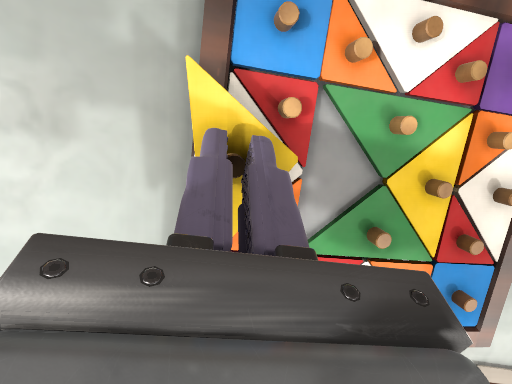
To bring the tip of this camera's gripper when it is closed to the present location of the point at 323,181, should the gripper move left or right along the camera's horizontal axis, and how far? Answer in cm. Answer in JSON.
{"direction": "right", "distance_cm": 6.0}

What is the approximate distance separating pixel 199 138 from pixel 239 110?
0.026 metres

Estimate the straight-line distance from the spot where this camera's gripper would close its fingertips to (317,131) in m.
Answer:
0.080

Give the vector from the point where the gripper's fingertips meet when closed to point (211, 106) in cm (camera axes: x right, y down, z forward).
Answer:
(-1.3, -2.7, 0.4)

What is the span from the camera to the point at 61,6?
178 mm

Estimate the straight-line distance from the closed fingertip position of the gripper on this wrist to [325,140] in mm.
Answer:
84

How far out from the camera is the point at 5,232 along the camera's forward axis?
0.201 m

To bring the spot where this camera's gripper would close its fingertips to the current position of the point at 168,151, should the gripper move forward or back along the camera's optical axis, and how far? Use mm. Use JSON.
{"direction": "forward", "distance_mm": 55}

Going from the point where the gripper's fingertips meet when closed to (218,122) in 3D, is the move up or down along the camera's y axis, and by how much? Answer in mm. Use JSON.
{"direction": "up", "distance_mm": 19}

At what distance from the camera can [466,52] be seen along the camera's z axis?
20.5 cm

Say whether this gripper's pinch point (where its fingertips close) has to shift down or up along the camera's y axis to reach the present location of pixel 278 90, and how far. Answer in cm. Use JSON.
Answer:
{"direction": "up", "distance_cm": 4.7}

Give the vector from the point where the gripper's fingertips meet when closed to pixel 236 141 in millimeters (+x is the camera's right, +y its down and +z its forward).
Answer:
(0, -9, 9)

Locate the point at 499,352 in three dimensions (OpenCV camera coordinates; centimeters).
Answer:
(24.9, 16.4, 30.2)

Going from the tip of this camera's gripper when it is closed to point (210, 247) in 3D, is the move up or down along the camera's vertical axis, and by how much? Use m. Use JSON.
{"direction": "down", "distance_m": 0.033}

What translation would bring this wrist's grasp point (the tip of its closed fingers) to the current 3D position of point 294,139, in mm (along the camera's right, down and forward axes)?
(37, -17, 47)

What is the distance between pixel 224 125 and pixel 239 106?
0.013m

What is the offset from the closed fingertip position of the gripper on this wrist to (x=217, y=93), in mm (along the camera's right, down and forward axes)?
(-9, -33, 3)

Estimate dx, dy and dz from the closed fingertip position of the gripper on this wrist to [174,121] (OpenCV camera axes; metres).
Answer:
(-0.045, -0.030, 0.051)

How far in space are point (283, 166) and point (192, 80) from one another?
2.61 inches

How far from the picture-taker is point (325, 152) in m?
0.210
